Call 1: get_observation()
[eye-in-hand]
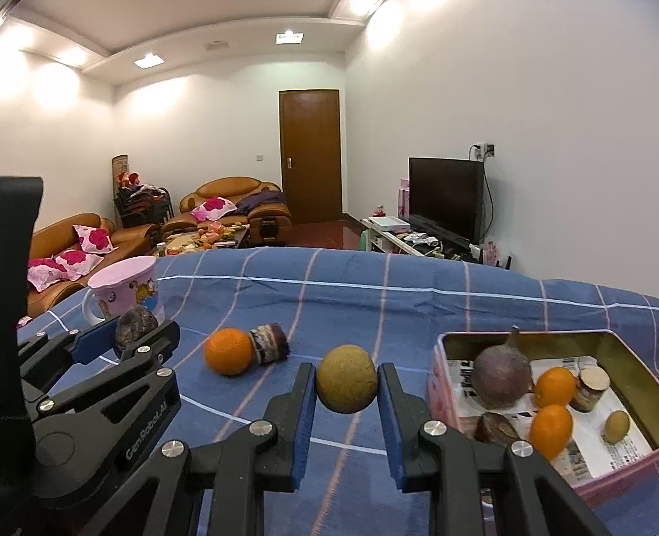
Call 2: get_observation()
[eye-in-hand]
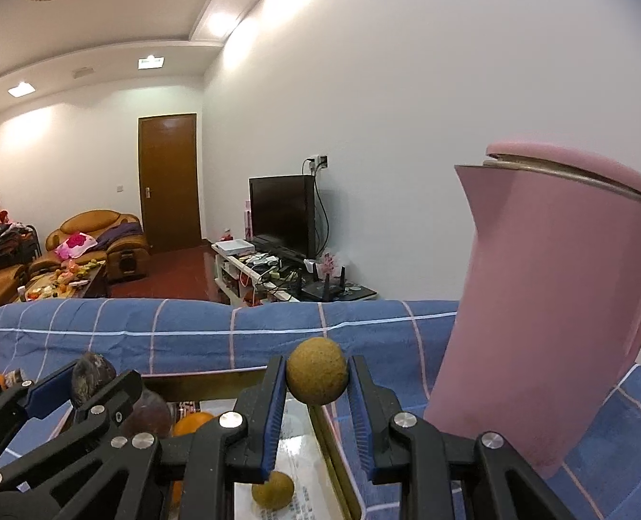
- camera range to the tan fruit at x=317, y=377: 0.1 metres
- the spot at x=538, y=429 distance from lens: 0.1 metres
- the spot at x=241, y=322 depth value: 0.3 metres
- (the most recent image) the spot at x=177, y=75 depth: 3.4 metres
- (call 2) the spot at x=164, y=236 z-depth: 3.9 metres
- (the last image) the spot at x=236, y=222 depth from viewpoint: 2.9 metres
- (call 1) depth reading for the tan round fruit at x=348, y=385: 0.1 metres
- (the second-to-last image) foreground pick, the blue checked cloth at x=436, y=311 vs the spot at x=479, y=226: the blue checked cloth at x=436, y=311
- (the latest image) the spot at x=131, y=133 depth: 3.3 metres
